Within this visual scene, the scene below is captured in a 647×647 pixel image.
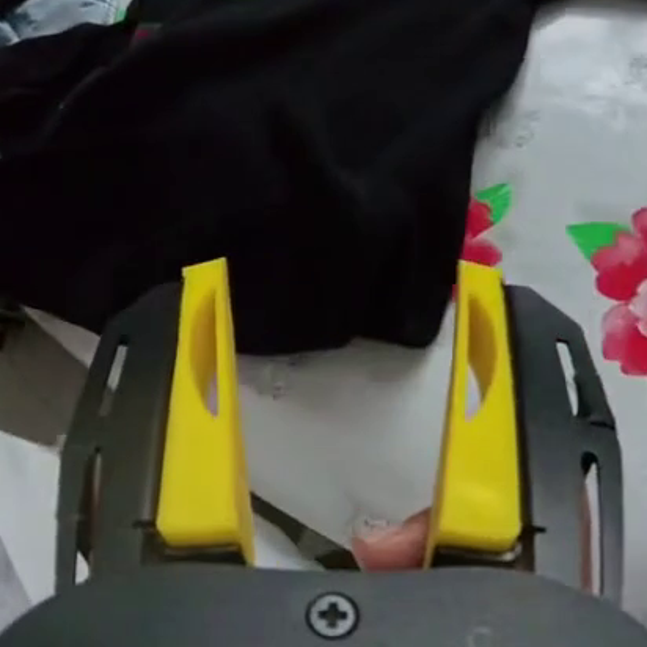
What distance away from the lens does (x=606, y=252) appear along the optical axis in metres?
0.27

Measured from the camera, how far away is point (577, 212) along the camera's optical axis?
285 millimetres

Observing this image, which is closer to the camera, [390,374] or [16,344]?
[390,374]

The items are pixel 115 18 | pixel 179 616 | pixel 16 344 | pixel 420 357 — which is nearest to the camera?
pixel 179 616

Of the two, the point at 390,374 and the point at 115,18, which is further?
the point at 115,18

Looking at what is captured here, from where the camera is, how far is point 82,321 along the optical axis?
17.62 inches

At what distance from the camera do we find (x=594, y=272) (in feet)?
0.90

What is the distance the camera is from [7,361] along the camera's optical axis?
2.00 metres

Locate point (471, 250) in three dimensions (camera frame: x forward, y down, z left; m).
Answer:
(0.311, -0.052, -0.110)

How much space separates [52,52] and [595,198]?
779 mm

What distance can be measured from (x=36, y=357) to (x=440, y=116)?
2.15 m

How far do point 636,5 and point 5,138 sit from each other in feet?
3.01

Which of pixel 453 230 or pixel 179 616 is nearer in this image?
pixel 179 616

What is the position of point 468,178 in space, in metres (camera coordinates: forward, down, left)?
(0.318, -0.110, -0.113)

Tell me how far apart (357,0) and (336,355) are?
1.147ft

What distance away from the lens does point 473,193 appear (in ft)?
1.04

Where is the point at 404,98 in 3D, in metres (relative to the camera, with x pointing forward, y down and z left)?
(0.342, -0.191, -0.071)

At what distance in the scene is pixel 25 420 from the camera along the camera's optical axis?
186.6 cm

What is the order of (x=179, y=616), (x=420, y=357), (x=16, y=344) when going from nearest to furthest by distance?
(x=179, y=616), (x=420, y=357), (x=16, y=344)

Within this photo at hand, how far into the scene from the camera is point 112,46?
0.55 m

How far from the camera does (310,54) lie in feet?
1.24

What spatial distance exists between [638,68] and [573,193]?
0.469 feet

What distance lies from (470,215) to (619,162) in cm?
12.7
